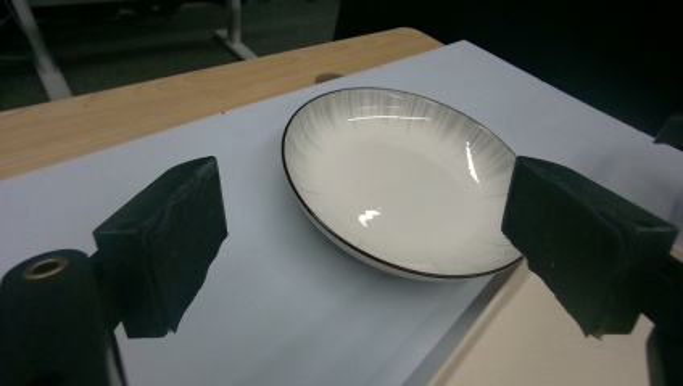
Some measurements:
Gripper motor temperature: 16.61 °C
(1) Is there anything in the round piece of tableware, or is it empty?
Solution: It is empty.
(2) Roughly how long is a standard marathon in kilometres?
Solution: About 42 kilometres
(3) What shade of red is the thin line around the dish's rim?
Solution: It isn't red; the rim line is dark.
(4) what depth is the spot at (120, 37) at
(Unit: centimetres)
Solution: roughly 146.0 cm
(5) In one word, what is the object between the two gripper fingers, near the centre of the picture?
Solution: Dish
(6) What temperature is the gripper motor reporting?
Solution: The gripper motor is reporting 16.61 °C.
